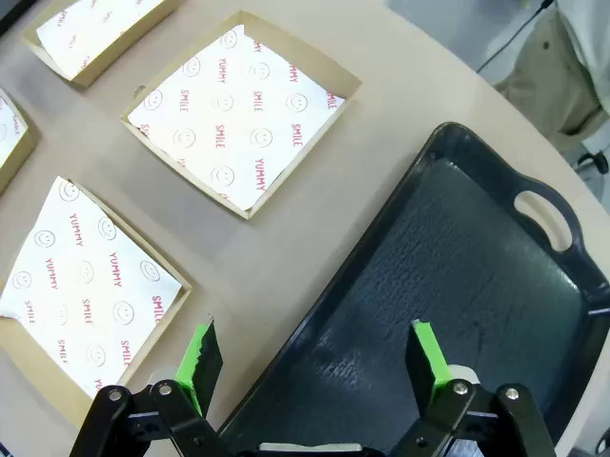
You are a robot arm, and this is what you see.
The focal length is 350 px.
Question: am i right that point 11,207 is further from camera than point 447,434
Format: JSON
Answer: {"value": true}

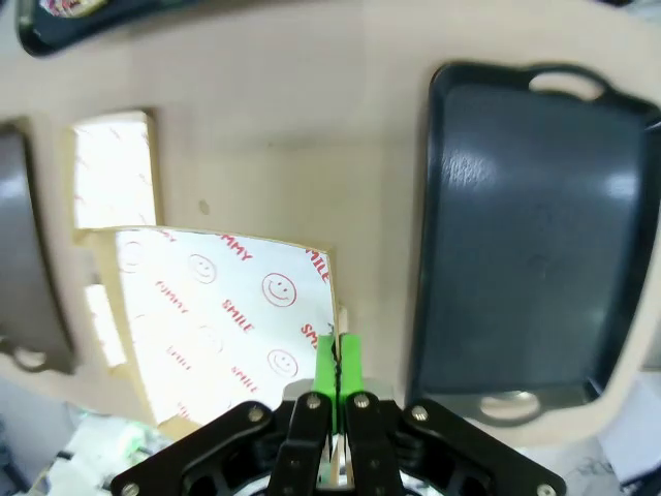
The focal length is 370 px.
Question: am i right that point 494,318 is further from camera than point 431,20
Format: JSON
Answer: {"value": true}

